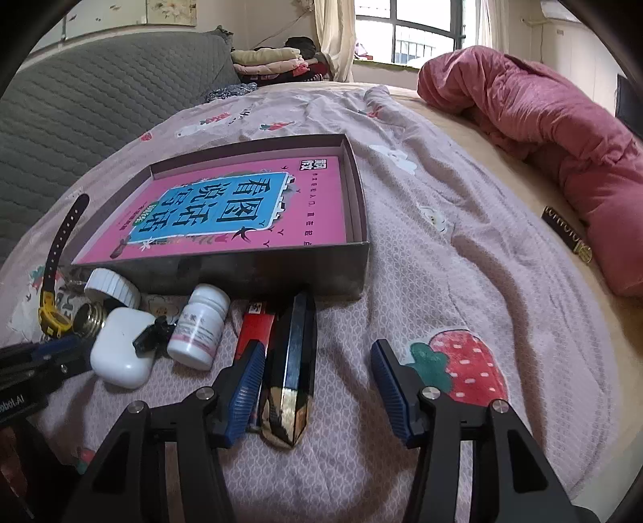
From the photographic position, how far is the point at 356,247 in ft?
0.402

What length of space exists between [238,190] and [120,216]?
0.177 m

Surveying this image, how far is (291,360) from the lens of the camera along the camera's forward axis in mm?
109

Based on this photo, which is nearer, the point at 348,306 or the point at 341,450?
the point at 341,450

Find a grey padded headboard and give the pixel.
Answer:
(80, 105)

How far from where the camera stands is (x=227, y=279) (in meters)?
0.141

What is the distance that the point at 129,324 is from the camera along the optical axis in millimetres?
128

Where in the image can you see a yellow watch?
[50, 317]

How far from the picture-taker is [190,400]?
0.066m

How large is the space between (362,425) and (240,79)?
2.100 m

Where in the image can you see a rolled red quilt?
[542, 120]

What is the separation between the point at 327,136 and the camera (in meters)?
0.275

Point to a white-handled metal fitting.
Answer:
(89, 317)

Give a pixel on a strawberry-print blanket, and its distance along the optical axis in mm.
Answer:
[461,281], 152 mm

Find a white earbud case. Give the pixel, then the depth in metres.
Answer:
(120, 345), 0.114 metres

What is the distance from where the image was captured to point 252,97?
0.687 m

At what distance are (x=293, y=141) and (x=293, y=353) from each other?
0.273 meters

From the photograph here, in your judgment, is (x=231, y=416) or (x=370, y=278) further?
(x=370, y=278)

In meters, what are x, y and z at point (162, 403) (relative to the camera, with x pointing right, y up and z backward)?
(-0.089, -0.069, -0.107)

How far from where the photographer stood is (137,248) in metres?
0.187

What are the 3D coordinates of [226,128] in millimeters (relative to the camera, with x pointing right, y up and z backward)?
(-210, 347, -453)

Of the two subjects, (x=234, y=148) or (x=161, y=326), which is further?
(x=234, y=148)

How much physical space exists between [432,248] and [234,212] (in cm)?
17.1
